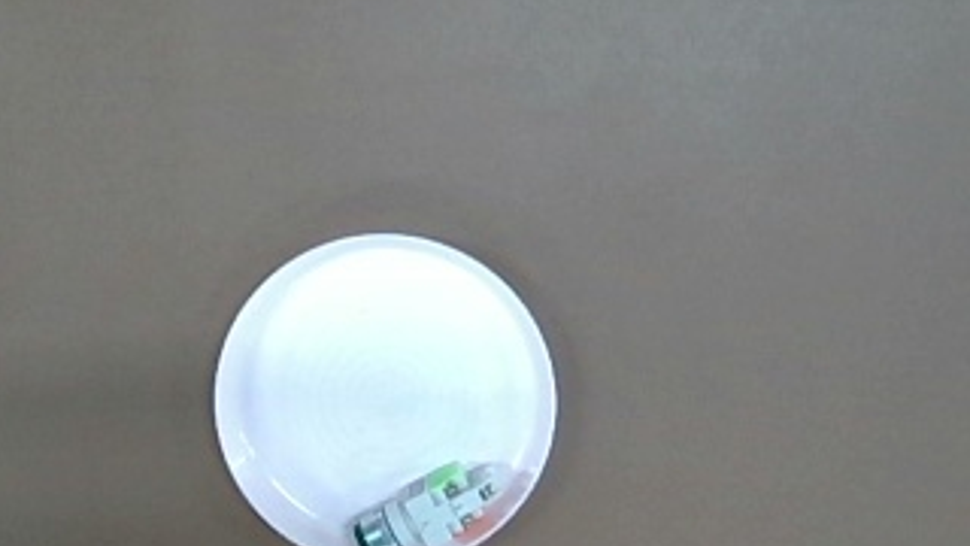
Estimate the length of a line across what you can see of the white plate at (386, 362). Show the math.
True size ≈ 18.3 cm
Edges: (216, 401), (553, 401)
Size in the image = 553 - 216 = 337 px
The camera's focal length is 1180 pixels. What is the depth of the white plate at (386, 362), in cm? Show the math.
Depth = focal length · true size / size in the image = 1180 · 18.3 / 337 = 64.1 cm
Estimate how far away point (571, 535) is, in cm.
66.4
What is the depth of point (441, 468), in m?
0.650
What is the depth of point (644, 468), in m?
0.657
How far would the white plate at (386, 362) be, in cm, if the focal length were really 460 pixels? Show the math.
Depth = focal length · true size / size in the image = 460 · 18.3 / 337 = 25.0 cm
